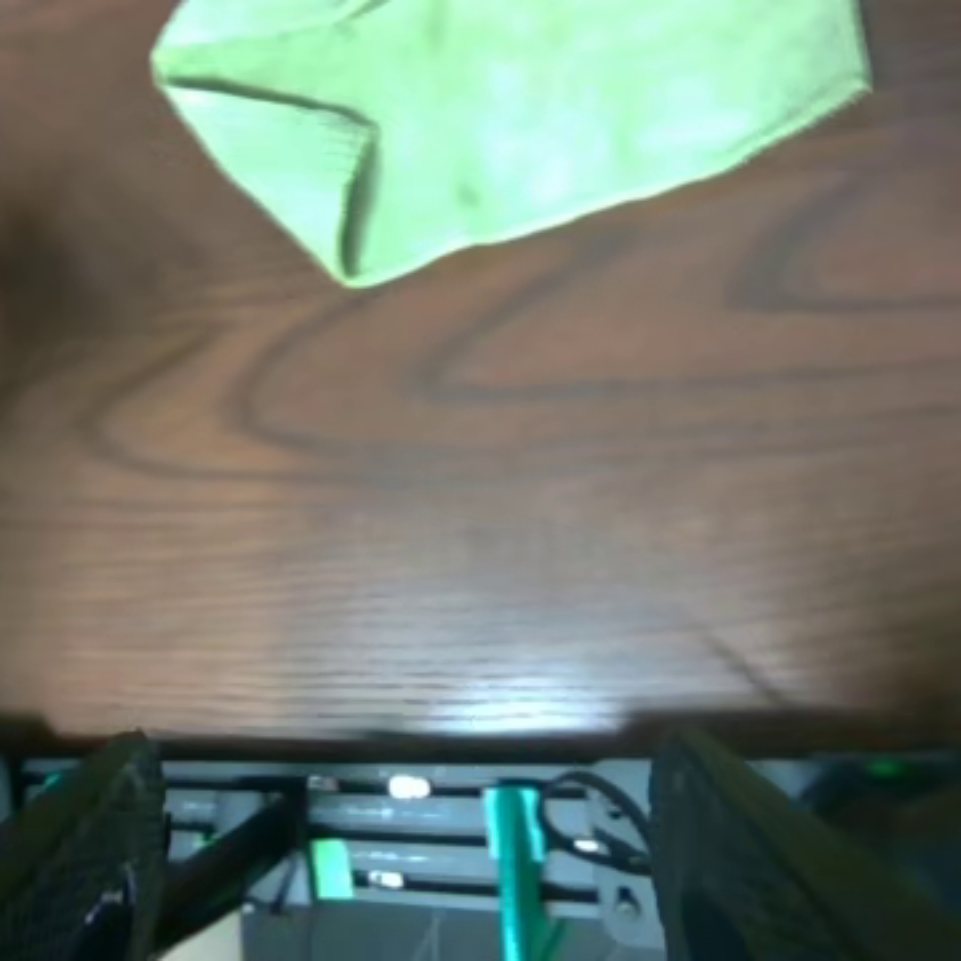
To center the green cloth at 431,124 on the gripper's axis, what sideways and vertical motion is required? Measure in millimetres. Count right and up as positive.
[13, 54]

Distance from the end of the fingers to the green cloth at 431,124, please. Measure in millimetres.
343

